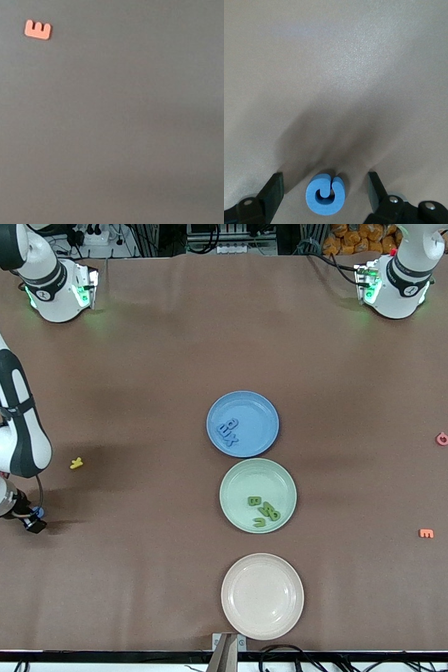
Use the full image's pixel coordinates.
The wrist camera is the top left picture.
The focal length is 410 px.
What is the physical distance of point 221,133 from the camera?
57.7 cm

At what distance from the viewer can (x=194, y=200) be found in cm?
58.3

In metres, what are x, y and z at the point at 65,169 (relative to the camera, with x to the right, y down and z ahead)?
(-0.064, 0.079, 0.564)

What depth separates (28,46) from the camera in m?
0.543

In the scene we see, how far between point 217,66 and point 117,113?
5.73 inches

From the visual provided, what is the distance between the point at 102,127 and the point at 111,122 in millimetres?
14

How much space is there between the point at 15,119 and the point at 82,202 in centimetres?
14.7

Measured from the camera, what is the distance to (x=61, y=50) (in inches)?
21.55

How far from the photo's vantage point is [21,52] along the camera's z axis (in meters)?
0.543

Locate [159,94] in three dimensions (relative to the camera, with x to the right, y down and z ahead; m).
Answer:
(0.063, -0.023, 0.564)

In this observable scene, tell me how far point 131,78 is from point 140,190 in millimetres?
155

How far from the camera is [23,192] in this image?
56.2 centimetres

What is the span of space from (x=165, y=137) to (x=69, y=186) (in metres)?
0.148

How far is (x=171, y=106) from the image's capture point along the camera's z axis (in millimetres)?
567

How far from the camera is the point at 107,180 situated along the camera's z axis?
570 mm

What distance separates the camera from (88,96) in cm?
55.7

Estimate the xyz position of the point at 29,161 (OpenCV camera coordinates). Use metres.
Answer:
(-0.114, 0.068, 0.559)
